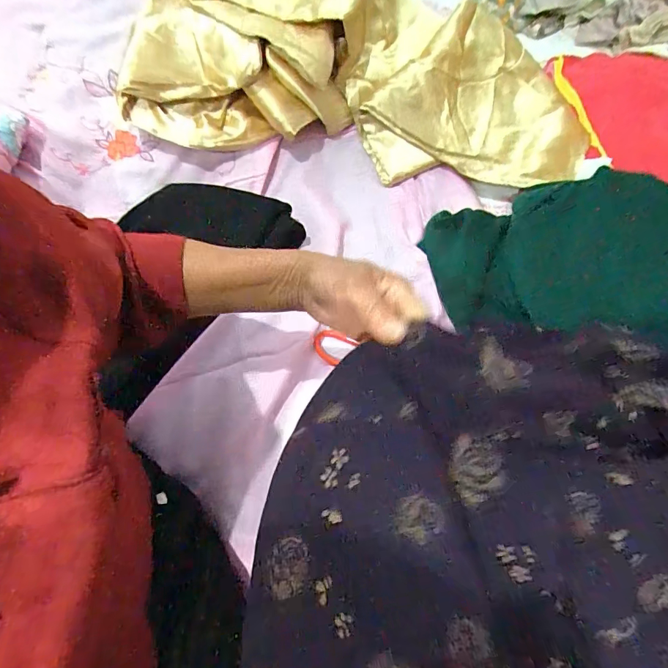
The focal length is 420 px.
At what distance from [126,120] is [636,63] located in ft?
2.822

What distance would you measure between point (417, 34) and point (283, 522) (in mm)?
750

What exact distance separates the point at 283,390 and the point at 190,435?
0.392 ft

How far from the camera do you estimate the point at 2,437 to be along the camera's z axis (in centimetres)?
18.8

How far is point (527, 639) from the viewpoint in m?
0.318

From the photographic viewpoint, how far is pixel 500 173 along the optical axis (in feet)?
2.217

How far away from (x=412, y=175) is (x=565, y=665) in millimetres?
623

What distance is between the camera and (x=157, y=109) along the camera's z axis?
2.053 ft

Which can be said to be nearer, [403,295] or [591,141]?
[403,295]

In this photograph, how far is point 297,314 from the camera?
0.552 m

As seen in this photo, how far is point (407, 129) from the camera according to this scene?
67.4 centimetres

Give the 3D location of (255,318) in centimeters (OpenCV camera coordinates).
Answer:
(-10.4, -2.1, 55.1)

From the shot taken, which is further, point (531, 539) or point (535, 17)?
point (535, 17)

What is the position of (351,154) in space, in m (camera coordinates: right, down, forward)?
(0.029, -0.304, 0.689)

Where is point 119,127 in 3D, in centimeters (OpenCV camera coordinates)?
(-33.9, -32.6, 63.2)

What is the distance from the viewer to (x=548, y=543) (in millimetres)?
324

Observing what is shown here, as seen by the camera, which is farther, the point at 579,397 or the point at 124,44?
the point at 124,44

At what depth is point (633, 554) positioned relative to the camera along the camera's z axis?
322mm

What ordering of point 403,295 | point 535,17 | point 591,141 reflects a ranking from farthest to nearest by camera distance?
1. point 535,17
2. point 591,141
3. point 403,295

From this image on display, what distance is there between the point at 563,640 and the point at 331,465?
21.1cm

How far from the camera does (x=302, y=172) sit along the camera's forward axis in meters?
0.687

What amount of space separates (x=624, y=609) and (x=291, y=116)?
2.247ft

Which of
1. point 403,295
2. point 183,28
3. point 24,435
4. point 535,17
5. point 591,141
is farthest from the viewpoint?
point 535,17
